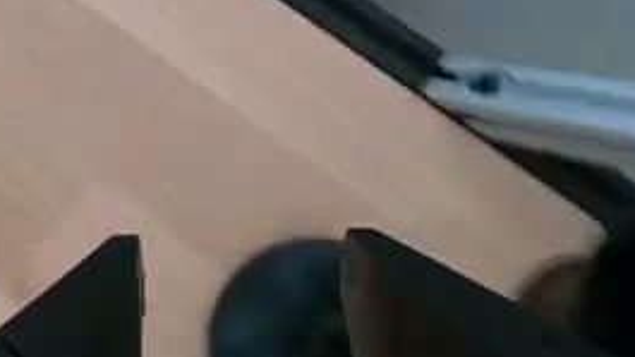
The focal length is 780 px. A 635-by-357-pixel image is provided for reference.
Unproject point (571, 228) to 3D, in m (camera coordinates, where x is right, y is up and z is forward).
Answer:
(0.085, -0.017, 0.290)

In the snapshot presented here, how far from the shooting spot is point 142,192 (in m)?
0.252

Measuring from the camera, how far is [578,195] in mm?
292

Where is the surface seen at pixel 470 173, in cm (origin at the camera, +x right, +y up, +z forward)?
(5.1, 0.2, 28.5)

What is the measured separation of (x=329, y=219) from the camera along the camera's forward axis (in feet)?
0.879

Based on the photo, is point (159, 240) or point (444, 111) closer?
point (159, 240)

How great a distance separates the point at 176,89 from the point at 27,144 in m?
0.054

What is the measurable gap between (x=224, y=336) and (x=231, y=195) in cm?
4.6

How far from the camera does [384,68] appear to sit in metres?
0.283

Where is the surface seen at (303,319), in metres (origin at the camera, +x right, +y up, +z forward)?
(-0.006, -0.044, 0.250)

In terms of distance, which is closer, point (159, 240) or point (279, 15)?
point (159, 240)

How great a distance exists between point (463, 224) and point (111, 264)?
20.4 cm

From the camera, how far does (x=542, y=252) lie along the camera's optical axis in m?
0.285

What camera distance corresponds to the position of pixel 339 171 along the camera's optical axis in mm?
272

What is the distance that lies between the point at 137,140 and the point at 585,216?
157mm

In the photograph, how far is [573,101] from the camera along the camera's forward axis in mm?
279

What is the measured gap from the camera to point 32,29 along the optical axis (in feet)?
0.830

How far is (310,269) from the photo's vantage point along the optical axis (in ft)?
0.841

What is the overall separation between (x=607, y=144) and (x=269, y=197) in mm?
111

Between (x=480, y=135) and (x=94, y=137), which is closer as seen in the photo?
(x=94, y=137)

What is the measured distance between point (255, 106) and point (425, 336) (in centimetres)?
19.2
